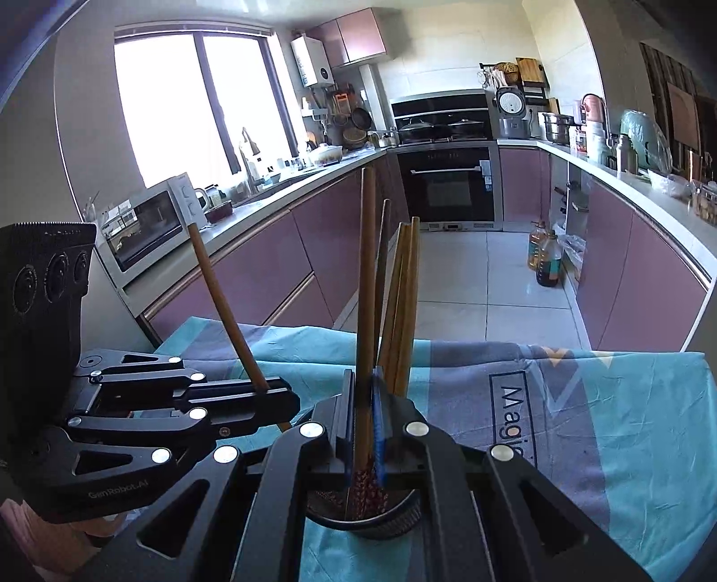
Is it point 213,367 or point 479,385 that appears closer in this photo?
point 479,385

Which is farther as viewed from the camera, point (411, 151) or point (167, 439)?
point (411, 151)

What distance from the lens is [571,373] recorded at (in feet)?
0.73

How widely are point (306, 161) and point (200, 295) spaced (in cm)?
178.8

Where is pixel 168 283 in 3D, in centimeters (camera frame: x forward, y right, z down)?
(62.1, -52.5, -7.5)

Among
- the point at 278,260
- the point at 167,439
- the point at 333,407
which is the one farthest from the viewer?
the point at 278,260

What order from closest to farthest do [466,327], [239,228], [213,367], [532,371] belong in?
[532,371], [213,367], [239,228], [466,327]

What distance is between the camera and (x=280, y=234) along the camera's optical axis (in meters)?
1.04

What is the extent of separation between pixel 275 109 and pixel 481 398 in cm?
260.9

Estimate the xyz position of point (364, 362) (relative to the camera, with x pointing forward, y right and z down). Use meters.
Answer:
(0.121, 0.002, 0.023)

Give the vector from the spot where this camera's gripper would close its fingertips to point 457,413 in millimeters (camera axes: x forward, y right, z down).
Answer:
(111, 92, 61)

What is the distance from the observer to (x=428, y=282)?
1.80m

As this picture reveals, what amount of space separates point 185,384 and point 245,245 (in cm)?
88.2

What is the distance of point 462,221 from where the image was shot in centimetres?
225.5

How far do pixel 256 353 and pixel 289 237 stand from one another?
0.83 metres

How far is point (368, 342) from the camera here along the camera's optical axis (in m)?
0.12

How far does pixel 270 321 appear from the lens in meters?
1.01

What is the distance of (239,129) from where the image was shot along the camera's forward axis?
154.3cm

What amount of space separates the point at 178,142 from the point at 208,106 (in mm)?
382

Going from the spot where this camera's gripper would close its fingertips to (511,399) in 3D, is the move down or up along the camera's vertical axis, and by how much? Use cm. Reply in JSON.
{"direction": "down", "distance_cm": 5.0}

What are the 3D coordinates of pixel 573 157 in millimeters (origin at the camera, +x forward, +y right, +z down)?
(892, 1050, -755)

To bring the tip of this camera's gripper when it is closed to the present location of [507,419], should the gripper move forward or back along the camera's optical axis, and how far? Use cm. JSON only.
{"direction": "forward", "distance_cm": 8.9}

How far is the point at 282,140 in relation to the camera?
2013 mm

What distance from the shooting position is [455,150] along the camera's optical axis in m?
1.88

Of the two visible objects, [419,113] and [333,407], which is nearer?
[333,407]

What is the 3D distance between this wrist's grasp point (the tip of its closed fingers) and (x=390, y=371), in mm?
24

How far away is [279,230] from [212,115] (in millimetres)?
1219
